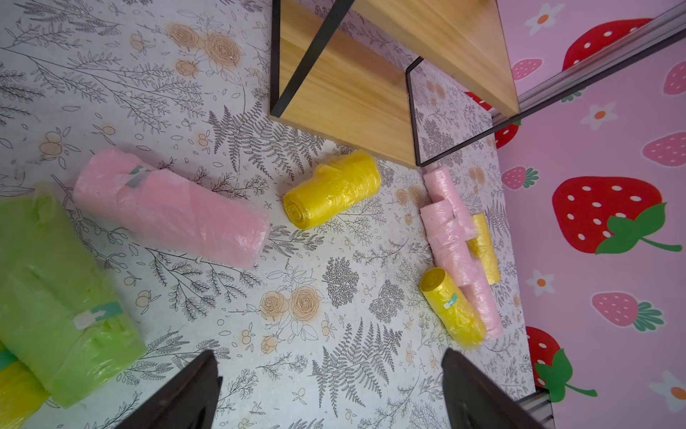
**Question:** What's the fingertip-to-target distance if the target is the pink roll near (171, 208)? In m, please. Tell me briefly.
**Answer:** About 0.180 m from the pink roll near (171, 208).

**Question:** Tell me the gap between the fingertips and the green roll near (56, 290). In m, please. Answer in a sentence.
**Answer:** That's about 0.195 m.

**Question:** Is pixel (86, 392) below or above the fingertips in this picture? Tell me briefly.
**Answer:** In the picture, pixel (86, 392) is below the fingertips.

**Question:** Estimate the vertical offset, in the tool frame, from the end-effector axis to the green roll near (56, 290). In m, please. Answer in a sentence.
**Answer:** Go 0.021 m down.

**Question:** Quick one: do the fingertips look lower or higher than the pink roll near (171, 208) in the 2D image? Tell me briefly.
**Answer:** In the 2D image, the fingertips appear lower than the pink roll near (171, 208).

